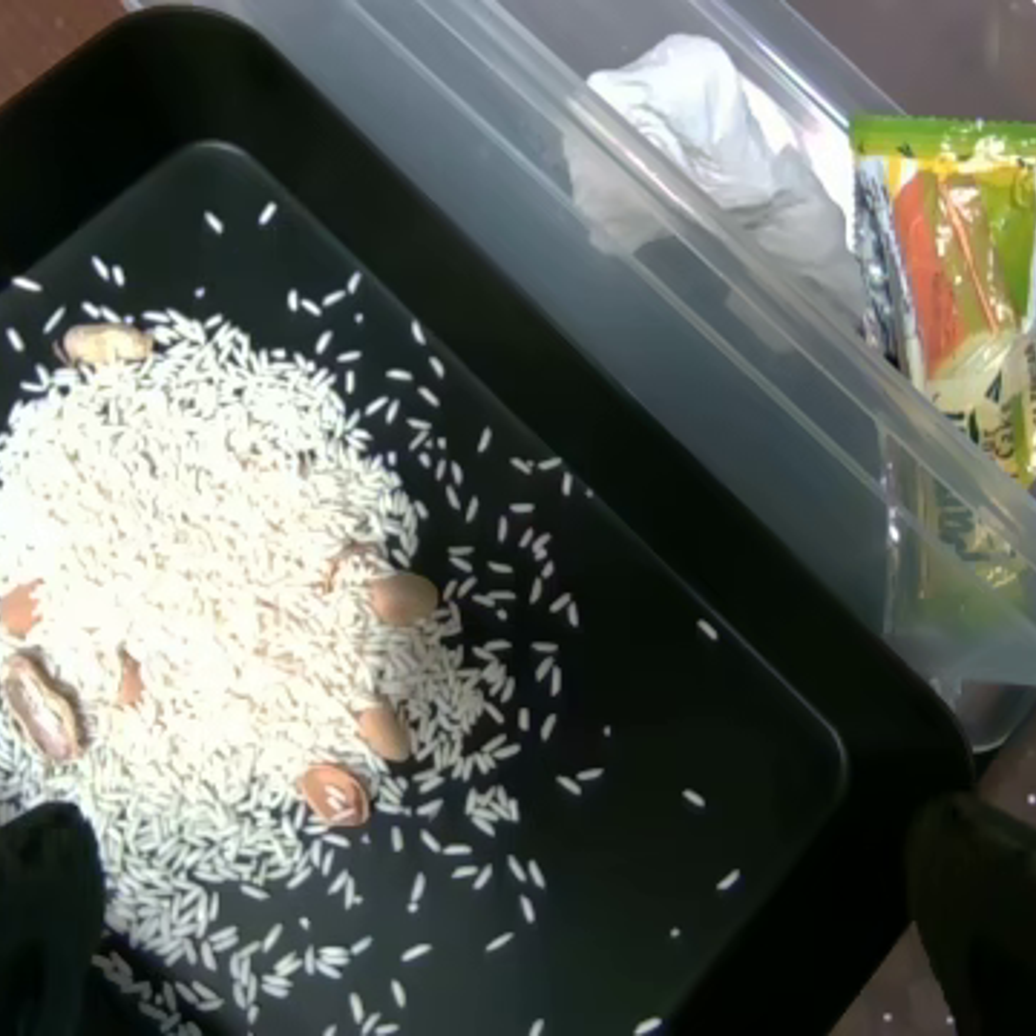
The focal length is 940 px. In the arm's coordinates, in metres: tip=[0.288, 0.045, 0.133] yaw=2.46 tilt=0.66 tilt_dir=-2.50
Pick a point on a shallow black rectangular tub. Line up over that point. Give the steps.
Shallow black rectangular tub: pixel (775, 718)
Spot straight below the gripper: (388, 759)
Gap right in the picture: about 0.101 m
Gap up in the picture: about 0.010 m
Picture right, in the arm's axes = (cos(yaw), sin(yaw)) = (cos(2.46), sin(2.46)) = (-0.777, 0.630)
Picture up, in the arm's axes = (-sin(yaw), cos(yaw)) = (-0.630, -0.777)
Move = gap right * picture right + gap up * picture up = 0.101 * (-0.777, 0.630) + 0.010 * (-0.630, -0.777) = (-0.085, 0.056) m
New position = tip + move = (0.288, 0.045) + (-0.085, 0.056) = (0.203, 0.101) m
Length of the move = sqrt((-0.085)^2 + 0.056^2) = 0.102 m
Lined up before moving (within 0.02 m)? 0.102 >= 0.02, so no
